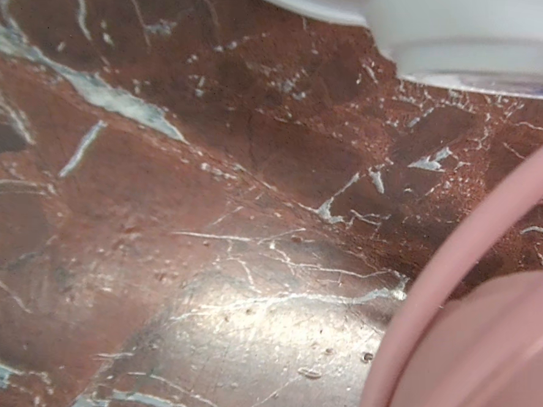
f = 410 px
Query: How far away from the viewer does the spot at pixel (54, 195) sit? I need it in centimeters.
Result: Somewhere near 15.4 centimeters.
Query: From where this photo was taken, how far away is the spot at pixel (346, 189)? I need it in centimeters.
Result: 15.2 centimeters or so.
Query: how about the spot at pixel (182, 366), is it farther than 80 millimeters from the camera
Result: Yes
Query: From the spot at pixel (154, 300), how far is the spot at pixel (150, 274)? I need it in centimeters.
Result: Close to 1.0 centimeters.
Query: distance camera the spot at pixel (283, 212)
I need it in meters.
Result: Close to 0.155 meters.
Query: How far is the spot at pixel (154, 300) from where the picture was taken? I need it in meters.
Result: Around 0.165 meters.
